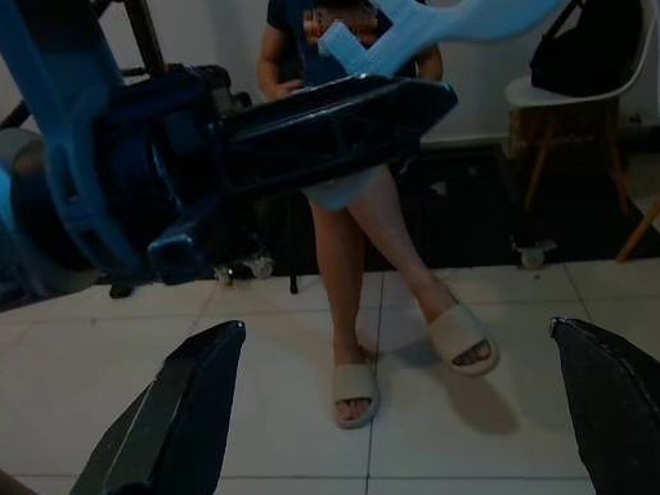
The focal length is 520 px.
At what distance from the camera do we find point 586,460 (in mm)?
94

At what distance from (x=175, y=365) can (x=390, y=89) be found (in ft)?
0.32

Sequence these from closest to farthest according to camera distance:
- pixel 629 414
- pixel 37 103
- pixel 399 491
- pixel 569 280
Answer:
pixel 629 414, pixel 37 103, pixel 399 491, pixel 569 280

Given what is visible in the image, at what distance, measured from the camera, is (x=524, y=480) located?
875 mm

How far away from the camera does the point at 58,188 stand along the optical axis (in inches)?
5.71

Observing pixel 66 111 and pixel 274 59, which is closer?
pixel 66 111

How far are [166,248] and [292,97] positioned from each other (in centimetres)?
5.7

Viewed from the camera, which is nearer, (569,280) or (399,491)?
(399,491)

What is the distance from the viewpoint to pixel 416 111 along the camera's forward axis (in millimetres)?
152

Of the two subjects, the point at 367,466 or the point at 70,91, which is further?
the point at 367,466

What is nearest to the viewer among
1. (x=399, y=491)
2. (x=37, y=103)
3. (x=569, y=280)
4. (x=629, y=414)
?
(x=629, y=414)

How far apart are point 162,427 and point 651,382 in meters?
0.07

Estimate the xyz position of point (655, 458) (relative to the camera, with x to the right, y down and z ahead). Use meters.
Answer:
(0.046, 0.030, 0.070)

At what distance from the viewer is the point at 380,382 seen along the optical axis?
1107 millimetres

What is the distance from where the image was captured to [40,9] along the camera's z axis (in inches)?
5.51

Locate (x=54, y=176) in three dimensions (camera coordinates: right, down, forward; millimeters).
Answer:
(-73, -19, 145)

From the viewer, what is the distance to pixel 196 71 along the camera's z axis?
5.85 inches

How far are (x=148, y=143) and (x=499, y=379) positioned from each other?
104.0 centimetres

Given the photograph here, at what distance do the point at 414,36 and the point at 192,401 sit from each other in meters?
0.12

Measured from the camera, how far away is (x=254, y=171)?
0.15 meters

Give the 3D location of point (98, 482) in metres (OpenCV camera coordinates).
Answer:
(-0.029, 0.030, 0.068)

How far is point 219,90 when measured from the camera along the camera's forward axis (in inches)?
6.10

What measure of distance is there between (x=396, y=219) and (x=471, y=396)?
38.7cm
